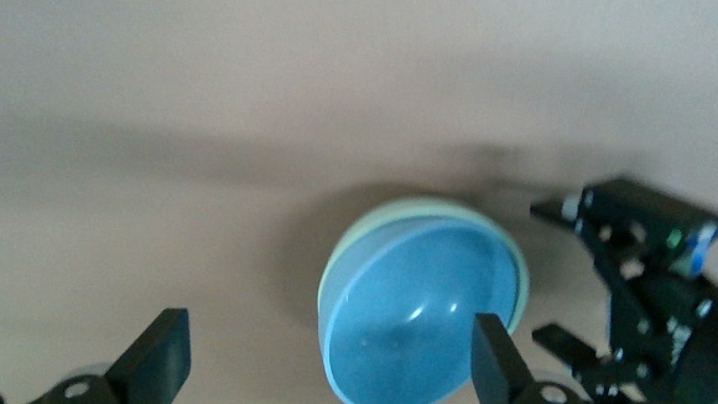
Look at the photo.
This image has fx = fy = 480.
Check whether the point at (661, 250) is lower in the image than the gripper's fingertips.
No.
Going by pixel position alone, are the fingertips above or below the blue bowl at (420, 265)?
In the picture, the fingertips are below the blue bowl at (420, 265).
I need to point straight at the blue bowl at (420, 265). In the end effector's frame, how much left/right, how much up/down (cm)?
It's 5.1 centimetres right and 2.8 centimetres down in the gripper's frame.
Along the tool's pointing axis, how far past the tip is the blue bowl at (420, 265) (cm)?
The blue bowl at (420, 265) is 16.8 centimetres ahead.
